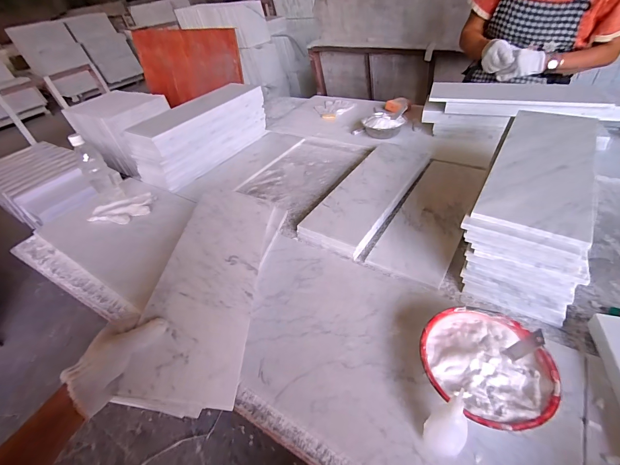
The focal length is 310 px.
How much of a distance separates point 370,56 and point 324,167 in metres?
1.523

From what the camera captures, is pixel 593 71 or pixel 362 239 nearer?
pixel 362 239

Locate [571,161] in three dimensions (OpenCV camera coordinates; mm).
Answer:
(479, -129, 564)

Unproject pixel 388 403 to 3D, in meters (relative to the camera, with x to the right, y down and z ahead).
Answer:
(0.113, 0.246, 0.442)

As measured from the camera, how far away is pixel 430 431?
1.273 ft

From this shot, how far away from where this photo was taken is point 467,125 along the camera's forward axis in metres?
0.973

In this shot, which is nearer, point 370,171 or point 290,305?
point 290,305

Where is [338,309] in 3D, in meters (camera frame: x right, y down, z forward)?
(0.053, 0.140, 0.562)

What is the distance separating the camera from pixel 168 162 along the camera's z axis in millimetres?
905

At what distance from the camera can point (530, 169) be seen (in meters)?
0.560

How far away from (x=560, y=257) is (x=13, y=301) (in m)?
2.449

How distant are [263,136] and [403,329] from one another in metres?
0.933

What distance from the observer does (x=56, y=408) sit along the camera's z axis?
0.337 meters

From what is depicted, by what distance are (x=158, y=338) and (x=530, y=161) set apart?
0.700 meters

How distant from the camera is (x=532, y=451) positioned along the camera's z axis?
38.7 centimetres

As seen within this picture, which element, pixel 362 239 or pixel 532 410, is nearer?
pixel 532 410

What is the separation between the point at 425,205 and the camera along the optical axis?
2.504 ft

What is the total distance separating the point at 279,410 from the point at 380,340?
192 millimetres

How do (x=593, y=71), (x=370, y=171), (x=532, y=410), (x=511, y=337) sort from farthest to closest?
1. (x=593, y=71)
2. (x=370, y=171)
3. (x=511, y=337)
4. (x=532, y=410)

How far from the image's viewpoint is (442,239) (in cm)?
65.7

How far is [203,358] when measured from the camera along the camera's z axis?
16.61 inches

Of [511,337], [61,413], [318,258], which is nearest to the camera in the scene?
[61,413]

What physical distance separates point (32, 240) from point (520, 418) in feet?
3.769
